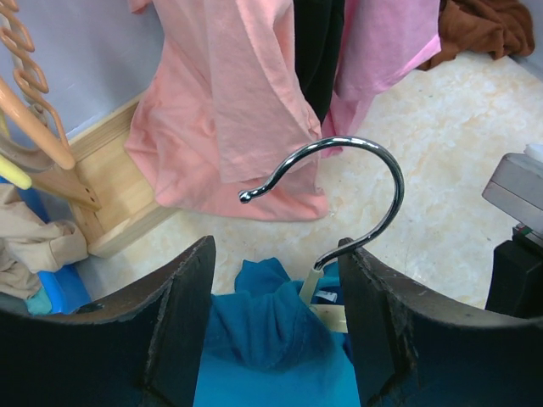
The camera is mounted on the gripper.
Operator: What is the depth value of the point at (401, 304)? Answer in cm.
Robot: 7.5cm
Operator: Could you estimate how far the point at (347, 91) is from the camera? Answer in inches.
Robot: 16.6in
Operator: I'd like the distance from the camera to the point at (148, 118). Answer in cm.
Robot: 64.7cm
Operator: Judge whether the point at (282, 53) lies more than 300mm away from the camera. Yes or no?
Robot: no
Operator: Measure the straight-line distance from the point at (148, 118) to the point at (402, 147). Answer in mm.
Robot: 485mm
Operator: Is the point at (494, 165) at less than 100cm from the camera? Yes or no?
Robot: yes
